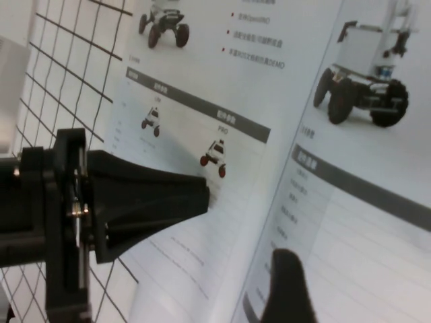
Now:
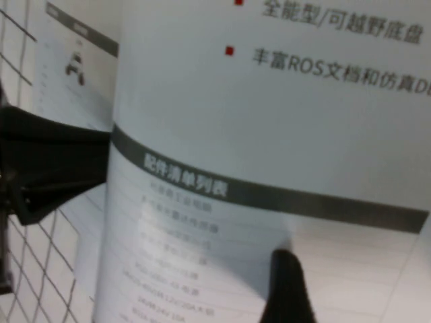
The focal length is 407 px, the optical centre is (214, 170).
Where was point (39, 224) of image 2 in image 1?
[94, 275]
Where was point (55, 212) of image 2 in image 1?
[114, 261]
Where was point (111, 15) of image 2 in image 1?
[192, 74]
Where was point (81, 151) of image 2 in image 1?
[162, 189]
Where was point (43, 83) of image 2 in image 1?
[116, 138]
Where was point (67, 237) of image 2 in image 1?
[125, 287]
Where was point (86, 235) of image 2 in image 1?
[146, 283]
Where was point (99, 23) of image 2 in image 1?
[180, 81]
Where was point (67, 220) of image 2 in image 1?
[126, 268]
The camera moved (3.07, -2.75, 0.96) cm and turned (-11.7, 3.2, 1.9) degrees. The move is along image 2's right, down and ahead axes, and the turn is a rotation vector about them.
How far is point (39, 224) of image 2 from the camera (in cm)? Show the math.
Match in image 1: (94, 275)
Lens distortion: small
Corrected for the turn = (94, 275) rotated by (11.7, -3.2, -1.9) degrees = (75, 195)
Shift in x = 75 − 39 = 36 px
Pixels from centre = 75 − 214 = -139 px
Depth = (focal length × move right − pixels from centre × move ahead) / shift = (407 × 3.07 − (-139) × 0.96) / 36 = (1249.49 − (-133.44)) / 36 = 1382.93 / 36 = 38.4 cm
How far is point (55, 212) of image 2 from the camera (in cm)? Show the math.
Match in image 1: (114, 261)
Lens distortion: small
Corrected for the turn = (114, 261) rotated by (11.7, -3.2, -1.9) degrees = (94, 181)
Shift in x = 94 − 55 = 39 px
Pixels from centre = 94 − 214 = -120 px
Depth = (focal length × move right − pixels from centre × move ahead) / shift = (407 × 3.07 − (-120) × 0.96) / 39 = (1249.49 − (-115.2)) / 39 = 1364.69 / 39 = 35.0 cm
